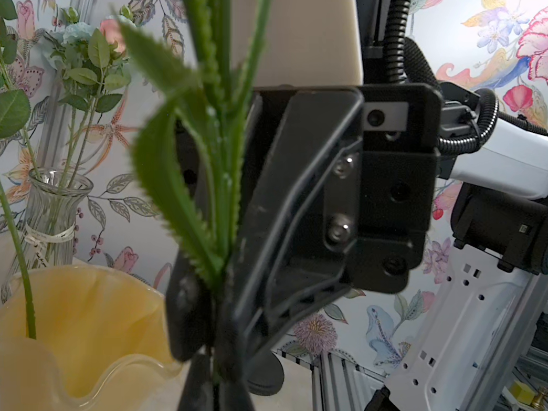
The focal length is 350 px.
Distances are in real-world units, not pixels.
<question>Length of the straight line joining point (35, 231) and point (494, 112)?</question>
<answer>562 mm</answer>
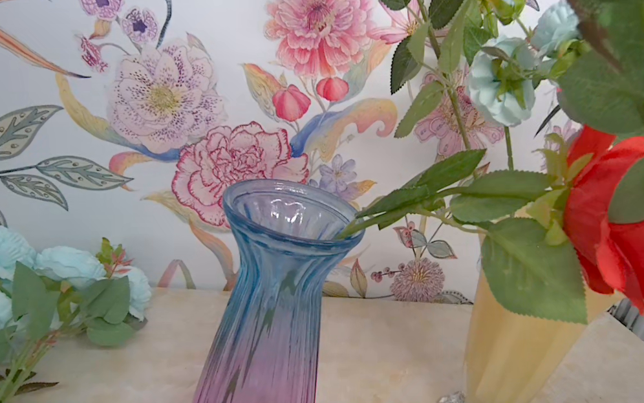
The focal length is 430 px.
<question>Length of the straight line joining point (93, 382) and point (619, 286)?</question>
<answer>432 mm</answer>
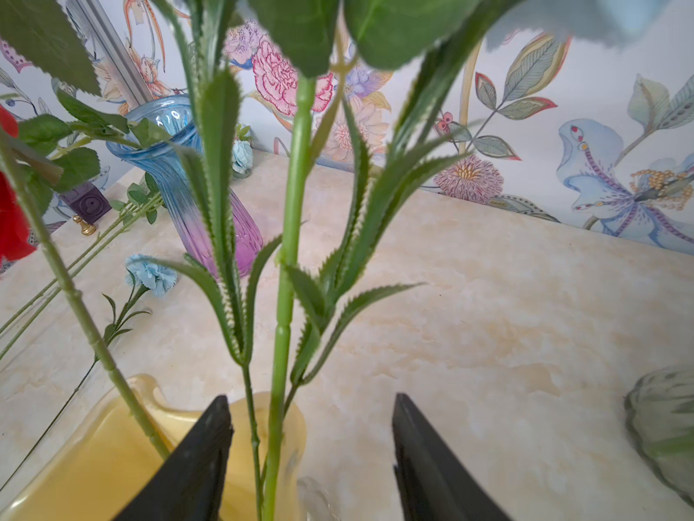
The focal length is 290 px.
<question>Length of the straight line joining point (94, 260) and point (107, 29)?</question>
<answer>460 mm</answer>
